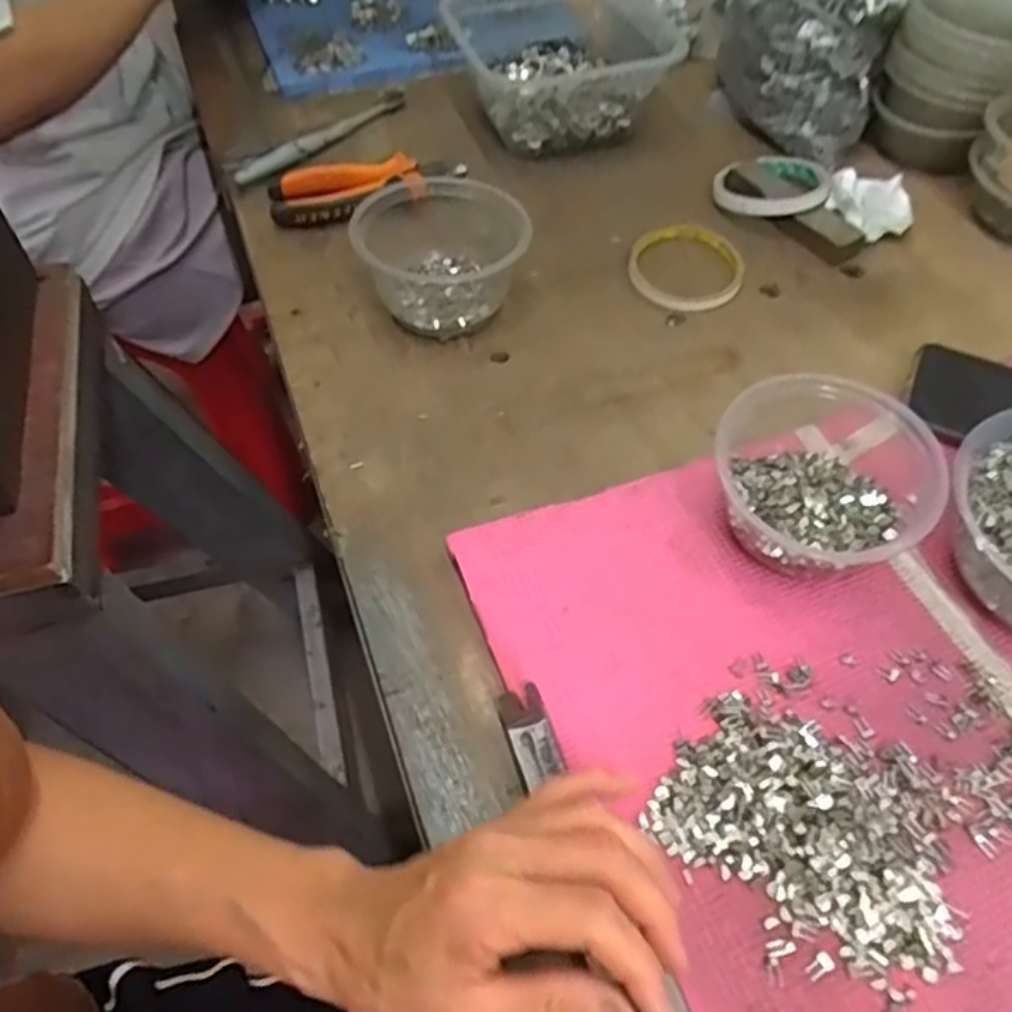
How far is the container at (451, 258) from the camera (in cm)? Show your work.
Edge pixels: (348, 236), (532, 236)
Physical size: about 12.6 cm
Size in pixels = 532 - 348 = 184 px
Focal length: about 820 px
Distance from the camera = focal length * physical size / size in pixels = 820 * 12.6 / 184 = 56.2 cm
